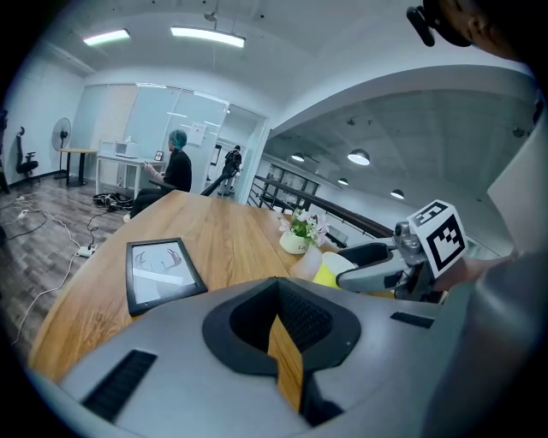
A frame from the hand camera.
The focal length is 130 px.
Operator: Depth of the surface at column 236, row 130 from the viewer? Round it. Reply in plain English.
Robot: In camera coordinates, the surface at column 236, row 130 has a depth of 3.3m.
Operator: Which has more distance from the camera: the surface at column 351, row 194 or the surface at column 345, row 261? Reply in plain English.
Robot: Of the surface at column 345, row 261 and the surface at column 351, row 194, the one farther from the camera is the surface at column 351, row 194.
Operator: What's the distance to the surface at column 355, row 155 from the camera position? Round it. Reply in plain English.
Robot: Measured from the camera, the surface at column 355, row 155 is 2.5m away.
